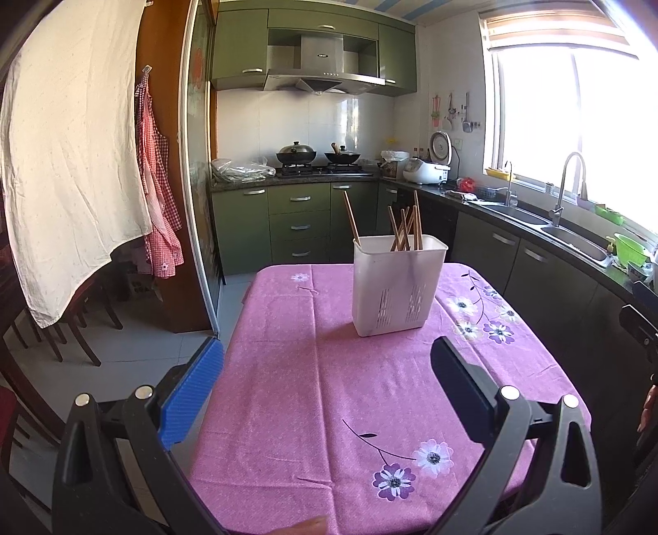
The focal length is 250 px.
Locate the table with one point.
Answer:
(287, 371)

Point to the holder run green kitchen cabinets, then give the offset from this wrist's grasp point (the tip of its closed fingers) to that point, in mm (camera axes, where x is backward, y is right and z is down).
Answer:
(300, 222), offset (-1744, -199, -386)

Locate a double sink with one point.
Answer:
[547,229]

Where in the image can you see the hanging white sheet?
(69, 165)

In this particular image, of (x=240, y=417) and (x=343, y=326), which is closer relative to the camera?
(x=240, y=417)

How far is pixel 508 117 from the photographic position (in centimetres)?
122.1

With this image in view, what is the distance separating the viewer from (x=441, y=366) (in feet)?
0.32

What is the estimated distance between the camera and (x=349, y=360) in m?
0.37

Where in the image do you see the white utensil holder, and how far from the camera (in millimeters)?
(397,284), 374 millimeters

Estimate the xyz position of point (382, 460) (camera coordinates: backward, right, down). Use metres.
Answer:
(-0.223, 0.064, 0.217)

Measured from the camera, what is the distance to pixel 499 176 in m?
1.33

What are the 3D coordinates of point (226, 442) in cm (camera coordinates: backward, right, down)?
(-23.6, -12.1, 20.8)

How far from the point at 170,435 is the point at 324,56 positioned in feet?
7.56

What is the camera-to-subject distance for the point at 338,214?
1930mm

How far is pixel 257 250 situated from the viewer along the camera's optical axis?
1.88 metres

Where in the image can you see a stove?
[318,170]

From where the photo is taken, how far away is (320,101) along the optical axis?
195.6 centimetres

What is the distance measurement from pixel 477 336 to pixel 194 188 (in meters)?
1.43

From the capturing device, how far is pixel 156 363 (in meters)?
1.14

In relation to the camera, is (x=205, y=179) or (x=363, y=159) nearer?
(x=205, y=179)

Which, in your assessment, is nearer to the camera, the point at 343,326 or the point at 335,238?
the point at 343,326

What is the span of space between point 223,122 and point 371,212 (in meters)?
1.51

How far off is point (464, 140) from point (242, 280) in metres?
2.10
